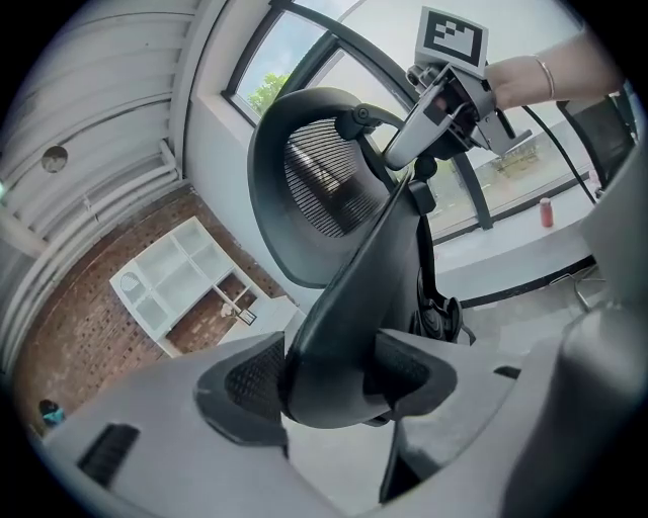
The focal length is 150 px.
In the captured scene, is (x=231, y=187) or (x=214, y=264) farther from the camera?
(x=214, y=264)

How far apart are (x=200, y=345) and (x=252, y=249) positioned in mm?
1183

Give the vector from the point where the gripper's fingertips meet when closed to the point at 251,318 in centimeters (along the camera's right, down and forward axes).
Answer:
(-67.7, 51.8, 117.8)

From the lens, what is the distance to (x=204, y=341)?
119.2cm

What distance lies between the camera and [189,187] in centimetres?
152.0

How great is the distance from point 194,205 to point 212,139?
95.5 centimetres

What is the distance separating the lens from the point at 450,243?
0.88 m

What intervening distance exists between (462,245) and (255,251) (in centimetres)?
190.9

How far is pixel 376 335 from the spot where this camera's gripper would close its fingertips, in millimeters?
31

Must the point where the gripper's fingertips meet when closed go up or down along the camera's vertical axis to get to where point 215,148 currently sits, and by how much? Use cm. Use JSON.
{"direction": "up", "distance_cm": 98.9}

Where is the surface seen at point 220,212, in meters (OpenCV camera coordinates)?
(-1.226, -0.520, 1.578)

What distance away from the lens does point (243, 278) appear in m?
1.52

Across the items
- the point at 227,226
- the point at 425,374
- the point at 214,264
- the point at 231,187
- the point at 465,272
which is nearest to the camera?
the point at 425,374

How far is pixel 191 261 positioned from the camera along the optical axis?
1152mm

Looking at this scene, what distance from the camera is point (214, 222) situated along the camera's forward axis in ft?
5.38

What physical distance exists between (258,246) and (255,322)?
78.5 cm

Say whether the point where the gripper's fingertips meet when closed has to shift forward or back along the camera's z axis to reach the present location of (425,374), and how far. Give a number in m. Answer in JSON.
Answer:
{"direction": "back", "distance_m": 0.049}

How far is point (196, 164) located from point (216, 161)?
47.3cm

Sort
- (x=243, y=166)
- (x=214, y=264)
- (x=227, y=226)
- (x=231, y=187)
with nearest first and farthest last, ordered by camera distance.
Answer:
(x=243, y=166)
(x=231, y=187)
(x=214, y=264)
(x=227, y=226)

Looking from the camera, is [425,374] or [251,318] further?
[251,318]

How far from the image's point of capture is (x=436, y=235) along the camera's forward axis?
0.96 metres

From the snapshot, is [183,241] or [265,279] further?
[265,279]

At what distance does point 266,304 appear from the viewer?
4.721ft

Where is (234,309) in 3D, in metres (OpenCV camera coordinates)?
(-0.860, 0.505, 1.310)

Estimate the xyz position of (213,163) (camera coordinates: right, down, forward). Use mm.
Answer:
(-1030, -872, 1111)

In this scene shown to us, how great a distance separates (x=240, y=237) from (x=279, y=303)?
98.0 centimetres

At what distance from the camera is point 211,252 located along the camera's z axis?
1.39 meters
